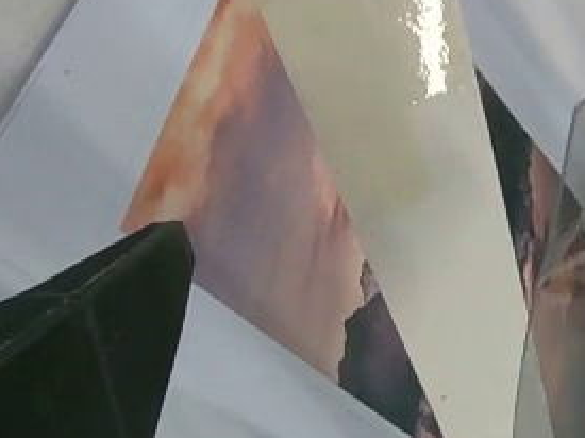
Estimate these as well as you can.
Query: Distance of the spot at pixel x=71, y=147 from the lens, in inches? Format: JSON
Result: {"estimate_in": 8.7}
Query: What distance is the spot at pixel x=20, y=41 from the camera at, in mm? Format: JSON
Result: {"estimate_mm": 217}
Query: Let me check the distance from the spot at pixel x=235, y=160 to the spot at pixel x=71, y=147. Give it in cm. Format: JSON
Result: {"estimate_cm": 5.9}
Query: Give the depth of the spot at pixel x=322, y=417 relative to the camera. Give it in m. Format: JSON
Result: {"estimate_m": 0.266}
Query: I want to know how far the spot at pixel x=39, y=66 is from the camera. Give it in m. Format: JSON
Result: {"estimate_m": 0.219}
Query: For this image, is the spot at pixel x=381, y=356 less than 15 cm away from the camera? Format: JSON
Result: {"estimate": false}
